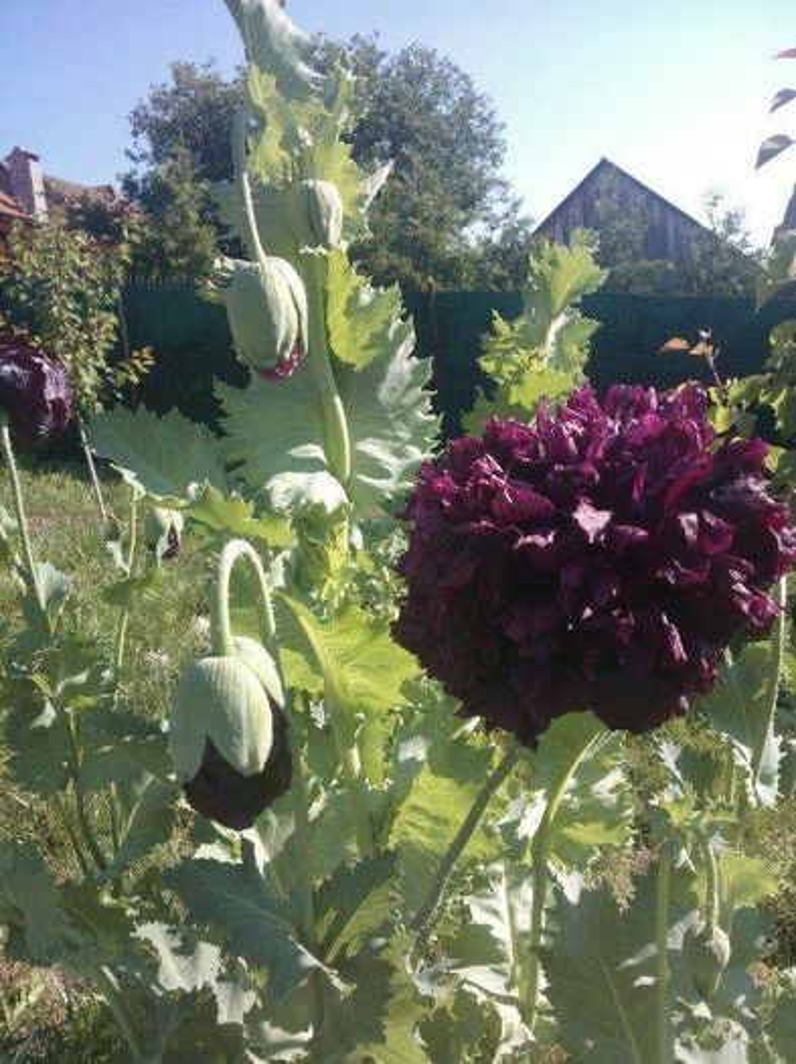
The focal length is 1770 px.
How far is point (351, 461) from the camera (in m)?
0.694
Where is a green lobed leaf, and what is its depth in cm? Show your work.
Location: (371, 426)
Edge pixels: (221, 444), (430, 412)
Apparent size = sqrt((430 - 221)^2 + (444 - 412)^2) = 211 px
Actual size ≈ 8.2 cm
Distance from the camera = focal length * actual size / apparent size = 1770 * 8.2 / 211 = 68.8 cm
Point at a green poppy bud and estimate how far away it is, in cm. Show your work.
Location: (229, 740)
Edge pixels: (217, 657), (242, 829)
Apparent size = sqrt((242 - 217)^2 + (829 - 657)^2) = 174 px
Actual size ≈ 4.9 cm
Distance from the camera = focal length * actual size / apparent size = 1770 * 4.9 / 174 = 49.8 cm
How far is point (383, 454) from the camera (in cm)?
69.0
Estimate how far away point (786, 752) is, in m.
0.693
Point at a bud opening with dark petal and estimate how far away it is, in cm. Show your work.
Location: (237, 787)
Edge pixels: (197, 811), (288, 750)
Apparent size = sqrt((288 - 197)^2 + (811 - 750)^2) = 110 px
Actual size ≈ 3.1 cm
Distance from the camera = focal length * actual size / apparent size = 1770 * 3.1 / 110 = 49.9 cm
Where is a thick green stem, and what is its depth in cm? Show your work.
Location: (304, 878)
Edge pixels: (280, 675), (321, 1040)
Apparent size = sqrt((321 - 280)^2 + (1040 - 675)^2) = 367 px
Actual size ≈ 11.4 cm
Distance from the camera = focal length * actual size / apparent size = 1770 * 11.4 / 367 = 55.0 cm
